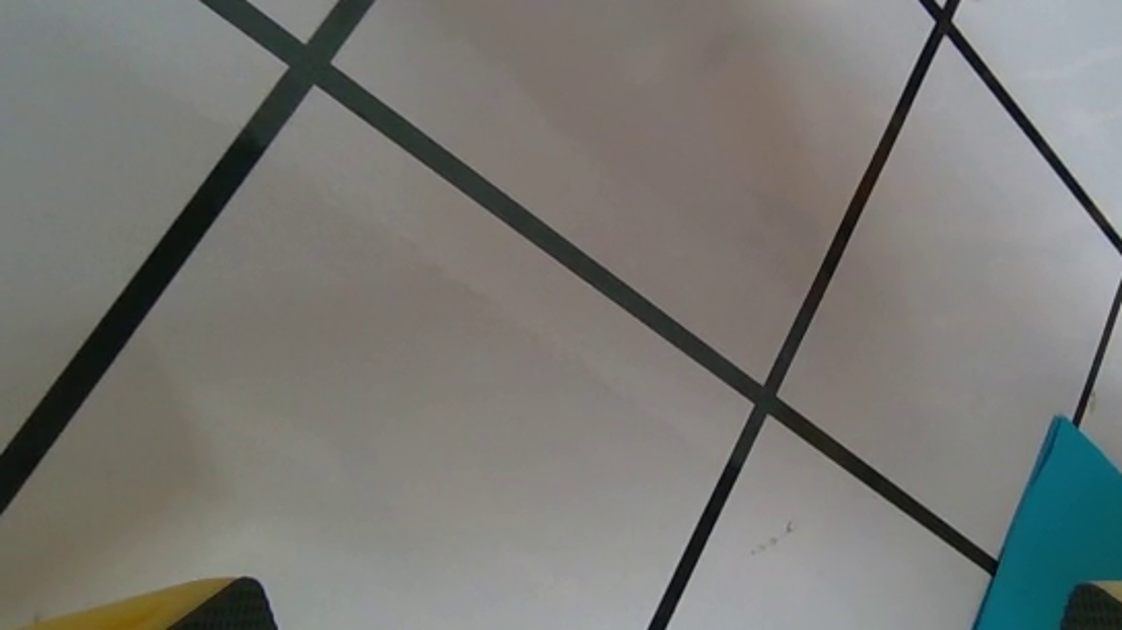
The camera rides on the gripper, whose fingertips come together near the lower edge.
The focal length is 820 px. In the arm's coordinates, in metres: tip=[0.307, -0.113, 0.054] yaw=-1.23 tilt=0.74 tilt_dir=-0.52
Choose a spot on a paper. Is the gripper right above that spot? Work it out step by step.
Paper: pixel (1071, 534)
Spot straight below the gripper: (503, 531)
Offset right in the picture ≈ 0.162 m
Offset up in the picture ≈ -0.025 m
Picture right, in the arm's axes = (cos(yaw), sin(yaw)) = (cos(-1.23), sin(-1.23)) = (0.334, -0.942)
Picture up, in the arm's axes = (-sin(yaw), cos(yaw)) = (0.942, 0.334)
Move = offset right × picture right + offset up × picture up = 0.162 × (0.334, -0.942) + (-0.025) × (0.942, 0.334) = (0.031, -0.161) m
Goal = tip + move = (0.307, -0.113) + (0.031, -0.161) = (0.338, -0.274) m
Length of the move = √(0.031² + (-0.161)²) = 0.164 m
Lined up (within 0.02 m)? 0.164 ≥ 0.02, so no
